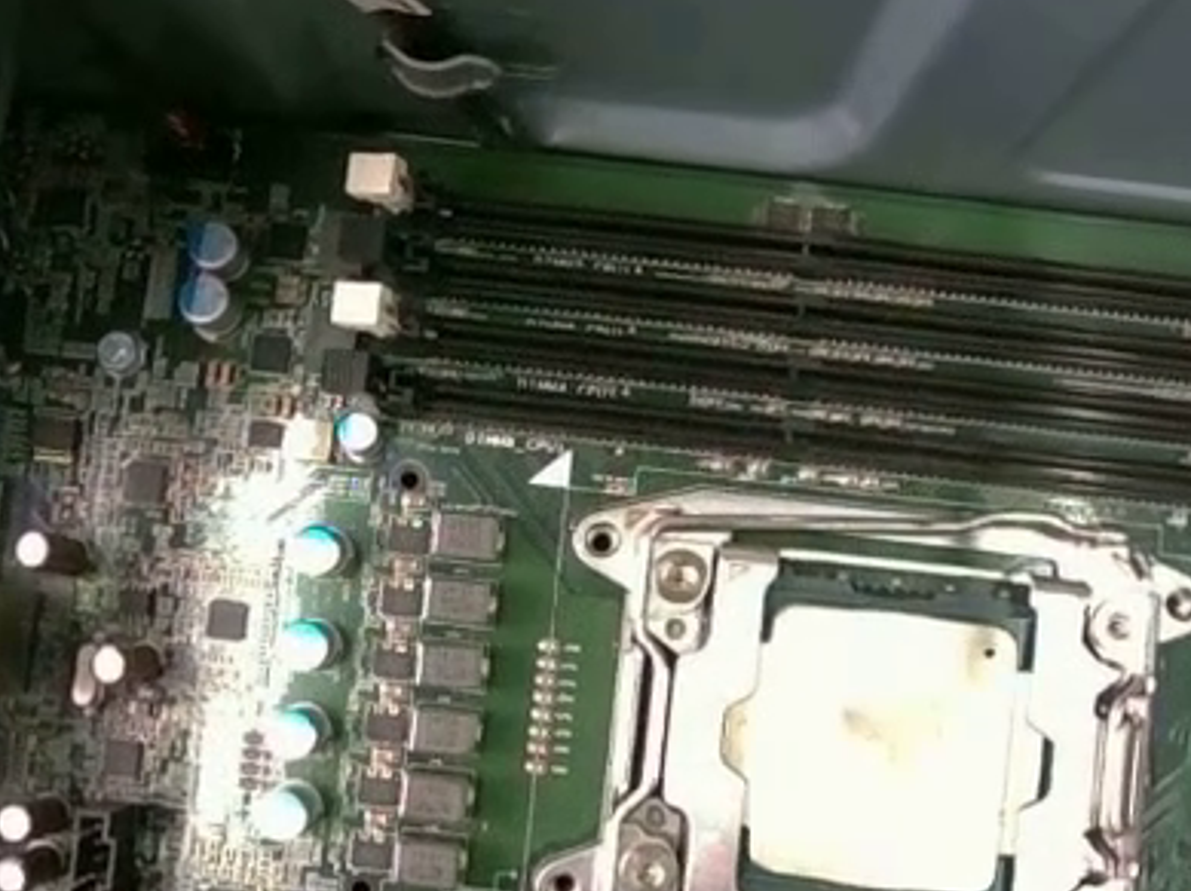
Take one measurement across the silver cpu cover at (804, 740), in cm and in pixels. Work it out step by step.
Real size ≈ 8.3 cm
Endpoints: (614, 725), (1145, 767)
Size in pixels = √((1145 - 614)² + (767 - 725)²) = 533 px
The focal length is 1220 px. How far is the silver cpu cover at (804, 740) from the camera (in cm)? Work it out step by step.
Depth = focal length · real size / size in pixels = 1220 · 8.3 / 533 = 19.0 cm
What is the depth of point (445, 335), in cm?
19.6
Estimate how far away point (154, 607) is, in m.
0.197
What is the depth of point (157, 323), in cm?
20.0
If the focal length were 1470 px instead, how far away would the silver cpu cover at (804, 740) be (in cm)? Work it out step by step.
Depth = focal length · real size / size in pixels = 1470 · 8.3 / 533 = 22.9 cm
